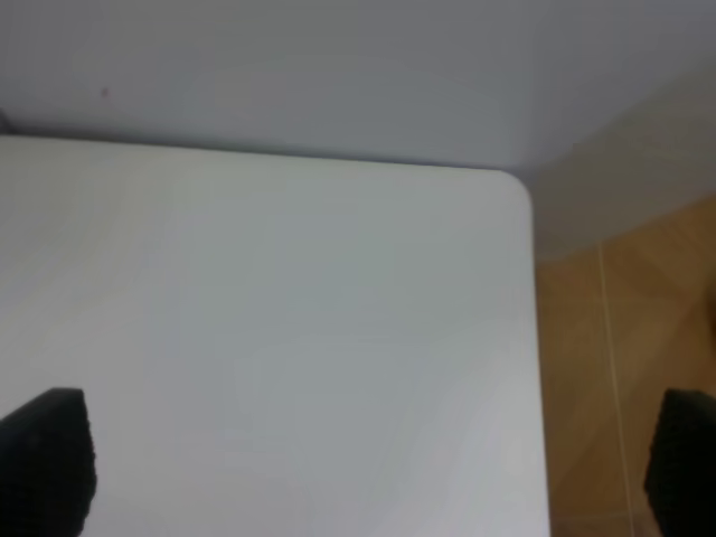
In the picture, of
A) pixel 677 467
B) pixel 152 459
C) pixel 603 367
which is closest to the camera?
pixel 677 467

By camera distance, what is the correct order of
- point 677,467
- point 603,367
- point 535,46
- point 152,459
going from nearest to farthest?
point 677,467 < point 535,46 < point 152,459 < point 603,367

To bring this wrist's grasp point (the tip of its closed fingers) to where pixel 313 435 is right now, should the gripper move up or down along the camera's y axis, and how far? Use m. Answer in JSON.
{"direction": "down", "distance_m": 0.080}

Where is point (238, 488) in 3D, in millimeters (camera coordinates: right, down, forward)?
(-76, 141, 444)

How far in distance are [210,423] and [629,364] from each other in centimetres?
112.1

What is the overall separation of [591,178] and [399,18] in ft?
0.959

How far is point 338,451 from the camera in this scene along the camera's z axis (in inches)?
18.20

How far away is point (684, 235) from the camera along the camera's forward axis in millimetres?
1452

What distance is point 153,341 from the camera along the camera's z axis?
1.478ft

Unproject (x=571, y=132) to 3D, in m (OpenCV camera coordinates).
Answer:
(0.147, -0.096, 0.462)

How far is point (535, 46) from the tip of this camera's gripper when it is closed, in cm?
28.8

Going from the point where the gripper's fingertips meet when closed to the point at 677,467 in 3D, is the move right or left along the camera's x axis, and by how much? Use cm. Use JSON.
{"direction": "right", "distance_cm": 4.8}

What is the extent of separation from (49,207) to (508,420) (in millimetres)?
351

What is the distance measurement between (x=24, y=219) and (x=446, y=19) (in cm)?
30.1

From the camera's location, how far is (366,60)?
36.6 centimetres

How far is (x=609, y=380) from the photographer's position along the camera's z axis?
134.3 centimetres

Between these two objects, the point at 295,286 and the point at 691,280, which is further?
the point at 691,280

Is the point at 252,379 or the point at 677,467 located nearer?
the point at 677,467

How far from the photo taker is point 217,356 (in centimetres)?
45.7

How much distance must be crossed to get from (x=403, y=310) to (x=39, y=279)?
246mm

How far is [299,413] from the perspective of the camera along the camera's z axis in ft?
1.514

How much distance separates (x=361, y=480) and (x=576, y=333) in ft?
3.254

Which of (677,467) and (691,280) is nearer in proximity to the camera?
(677,467)

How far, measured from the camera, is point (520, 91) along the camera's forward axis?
15.76 inches

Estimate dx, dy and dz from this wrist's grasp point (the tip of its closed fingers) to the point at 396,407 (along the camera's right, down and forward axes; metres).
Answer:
(0.024, 0.065, 0.357)

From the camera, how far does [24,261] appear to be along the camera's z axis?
442 millimetres

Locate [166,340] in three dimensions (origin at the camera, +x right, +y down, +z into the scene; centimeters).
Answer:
(-12.7, 4.5, 45.2)
